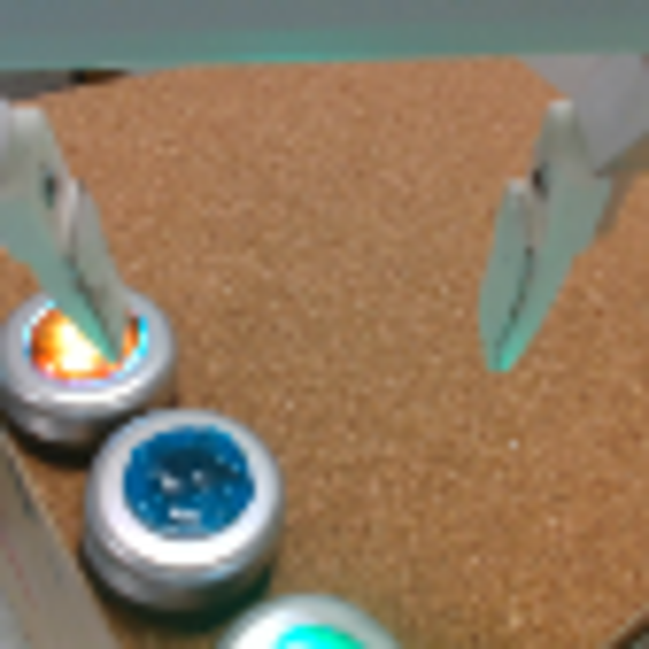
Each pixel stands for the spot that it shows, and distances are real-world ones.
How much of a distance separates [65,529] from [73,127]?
0.25 metres

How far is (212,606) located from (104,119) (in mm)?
303

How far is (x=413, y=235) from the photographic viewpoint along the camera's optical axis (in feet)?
1.45

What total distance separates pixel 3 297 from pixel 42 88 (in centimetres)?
65.0

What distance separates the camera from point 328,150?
0.48m

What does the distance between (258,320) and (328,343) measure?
35 millimetres

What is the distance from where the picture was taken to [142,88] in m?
0.50

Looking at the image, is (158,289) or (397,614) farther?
(158,289)

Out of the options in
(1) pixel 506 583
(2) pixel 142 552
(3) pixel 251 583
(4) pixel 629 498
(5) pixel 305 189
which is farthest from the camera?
(5) pixel 305 189

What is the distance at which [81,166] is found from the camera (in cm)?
44.2

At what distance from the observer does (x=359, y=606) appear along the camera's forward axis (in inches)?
11.75

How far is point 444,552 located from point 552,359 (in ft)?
0.40

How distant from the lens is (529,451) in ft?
1.16

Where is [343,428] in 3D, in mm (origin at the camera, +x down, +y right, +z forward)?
(45, 5, 350)

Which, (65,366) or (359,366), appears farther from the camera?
(359,366)

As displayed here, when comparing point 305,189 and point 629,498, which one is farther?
point 305,189

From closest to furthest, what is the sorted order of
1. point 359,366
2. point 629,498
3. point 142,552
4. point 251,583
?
1. point 142,552
2. point 251,583
3. point 629,498
4. point 359,366

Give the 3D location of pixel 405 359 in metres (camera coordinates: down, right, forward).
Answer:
(0.016, 0.035, 0.382)

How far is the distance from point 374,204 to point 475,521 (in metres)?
0.20

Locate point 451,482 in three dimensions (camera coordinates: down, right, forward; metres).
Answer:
(0.066, 0.050, 0.339)

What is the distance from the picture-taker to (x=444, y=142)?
506 millimetres

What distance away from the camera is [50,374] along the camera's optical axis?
0.30 metres

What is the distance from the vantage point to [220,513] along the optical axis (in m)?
0.28
